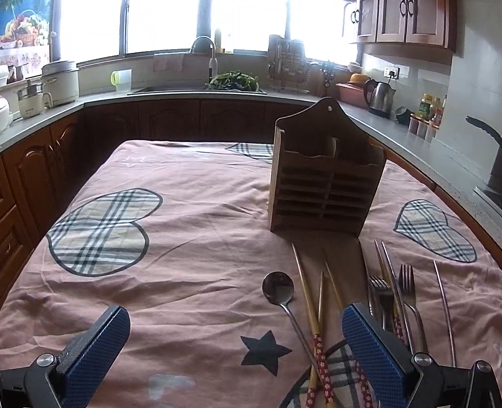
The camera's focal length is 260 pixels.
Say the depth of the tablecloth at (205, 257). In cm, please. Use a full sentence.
Judging by eye, the tablecloth at (205, 257) is 29.0 cm from the camera.
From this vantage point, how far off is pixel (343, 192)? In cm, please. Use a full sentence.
The range from the camera to pixel (343, 192) is 32.8 cm.
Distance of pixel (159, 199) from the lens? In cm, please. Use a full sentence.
The estimated depth of pixel (159, 199) from the camera is 39.4 cm.
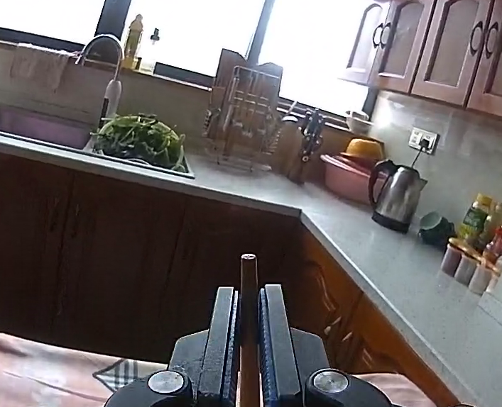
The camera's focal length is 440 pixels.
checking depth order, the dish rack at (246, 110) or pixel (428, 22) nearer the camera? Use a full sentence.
When the dish rack at (246, 110) and pixel (428, 22) are compared by distance to the camera, the closer is pixel (428, 22).
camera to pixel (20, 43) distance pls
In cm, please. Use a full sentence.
Judging by eye, pixel (20, 43) is 149.0 cm from the camera.
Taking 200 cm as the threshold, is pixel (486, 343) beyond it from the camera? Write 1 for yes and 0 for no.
0
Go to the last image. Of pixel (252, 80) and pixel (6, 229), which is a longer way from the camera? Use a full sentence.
For pixel (252, 80) versus pixel (6, 229), the deeper object is pixel (252, 80).
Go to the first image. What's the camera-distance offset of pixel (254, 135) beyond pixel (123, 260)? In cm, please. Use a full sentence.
The front-to-back separation from pixel (123, 260) back to pixel (254, 135) is 116.1 cm.
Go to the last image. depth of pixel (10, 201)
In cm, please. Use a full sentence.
Measured from the camera, pixel (10, 201) is 116.7 cm away.
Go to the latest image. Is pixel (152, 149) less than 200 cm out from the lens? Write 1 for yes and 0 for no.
1
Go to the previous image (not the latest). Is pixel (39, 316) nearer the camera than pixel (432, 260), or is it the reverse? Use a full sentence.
Measured from the camera, the closer of pixel (39, 316) and pixel (432, 260) is pixel (39, 316).
